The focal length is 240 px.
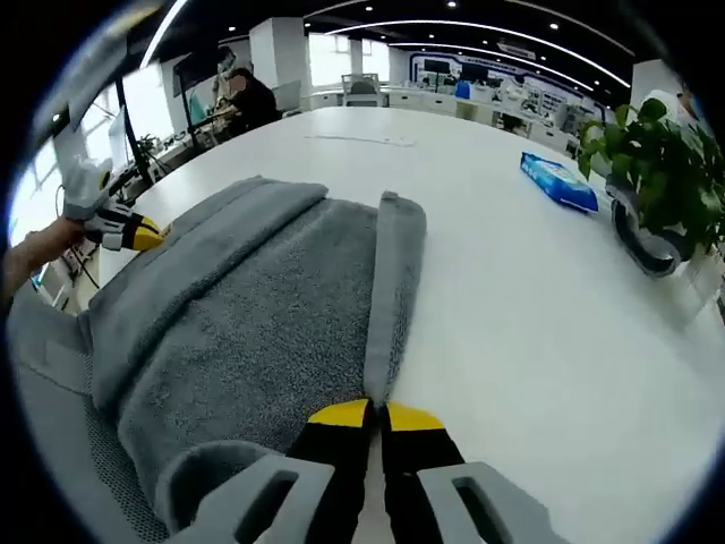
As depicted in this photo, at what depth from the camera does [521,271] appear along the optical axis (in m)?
0.184

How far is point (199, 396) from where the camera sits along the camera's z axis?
103mm

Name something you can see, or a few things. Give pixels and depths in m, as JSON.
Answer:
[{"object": "towel", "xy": [250, 317], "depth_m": 0.140}]

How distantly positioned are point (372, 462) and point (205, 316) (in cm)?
14.4

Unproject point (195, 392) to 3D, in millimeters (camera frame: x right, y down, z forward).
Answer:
(-106, 63, 103)

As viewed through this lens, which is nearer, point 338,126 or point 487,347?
point 487,347

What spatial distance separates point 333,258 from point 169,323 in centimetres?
14.5

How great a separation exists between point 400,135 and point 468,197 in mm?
323

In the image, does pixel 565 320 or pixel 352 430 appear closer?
pixel 352 430

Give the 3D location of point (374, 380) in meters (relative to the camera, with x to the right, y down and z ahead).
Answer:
(0.001, 0.047, 0.115)

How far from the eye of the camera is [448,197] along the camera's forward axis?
0.266 meters

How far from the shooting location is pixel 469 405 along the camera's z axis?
0.116 m

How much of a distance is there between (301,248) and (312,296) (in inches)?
1.91

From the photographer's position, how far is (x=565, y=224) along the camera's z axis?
0.243 meters

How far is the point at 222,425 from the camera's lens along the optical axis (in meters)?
0.094

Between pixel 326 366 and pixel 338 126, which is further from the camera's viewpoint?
pixel 338 126

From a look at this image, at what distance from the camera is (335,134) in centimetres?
49.7

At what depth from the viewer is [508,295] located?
0.548 ft
